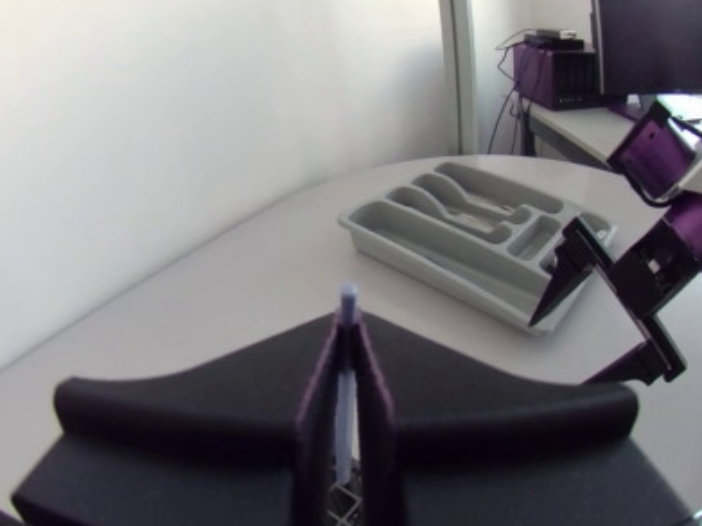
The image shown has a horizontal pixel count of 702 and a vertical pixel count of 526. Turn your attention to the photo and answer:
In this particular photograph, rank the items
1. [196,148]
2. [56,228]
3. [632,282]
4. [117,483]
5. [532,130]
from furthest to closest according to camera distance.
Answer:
[532,130]
[196,148]
[56,228]
[632,282]
[117,483]

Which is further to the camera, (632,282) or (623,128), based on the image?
(623,128)

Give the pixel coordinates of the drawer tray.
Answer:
(406,248)

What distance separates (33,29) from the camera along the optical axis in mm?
383

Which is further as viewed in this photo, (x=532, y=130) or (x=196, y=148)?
(x=532, y=130)

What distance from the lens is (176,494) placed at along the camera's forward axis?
0.035 m

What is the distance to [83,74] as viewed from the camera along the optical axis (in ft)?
1.559

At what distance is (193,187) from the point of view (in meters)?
0.697

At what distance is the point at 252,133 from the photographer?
0.756 metres

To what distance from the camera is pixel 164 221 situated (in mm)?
673

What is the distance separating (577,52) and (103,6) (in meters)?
1.274

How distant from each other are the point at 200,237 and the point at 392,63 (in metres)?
0.678

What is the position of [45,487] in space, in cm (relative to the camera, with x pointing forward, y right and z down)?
(3.0, -3.3, 2.6)

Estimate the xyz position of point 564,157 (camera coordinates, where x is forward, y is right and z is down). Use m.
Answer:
(1.159, 0.696, -0.327)

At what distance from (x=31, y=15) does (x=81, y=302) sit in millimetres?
477

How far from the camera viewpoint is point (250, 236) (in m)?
0.738

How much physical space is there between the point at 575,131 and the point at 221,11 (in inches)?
37.32

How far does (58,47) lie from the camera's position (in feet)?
1.399

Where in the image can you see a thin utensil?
(347, 313)
